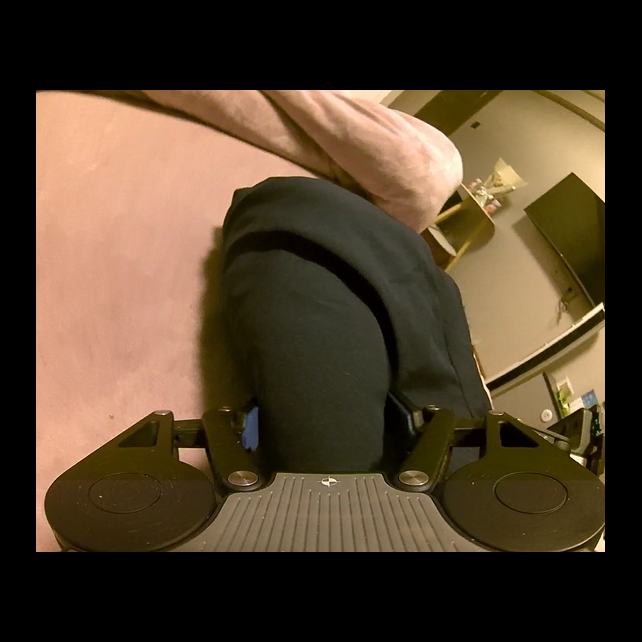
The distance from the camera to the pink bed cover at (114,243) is 0.2 metres.
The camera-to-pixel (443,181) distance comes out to 0.6 metres.
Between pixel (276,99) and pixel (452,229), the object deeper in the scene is pixel (452,229).
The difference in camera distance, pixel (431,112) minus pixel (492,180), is 1.0 metres.
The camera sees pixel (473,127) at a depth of 2.0 metres.
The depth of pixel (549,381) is 1.1 metres.
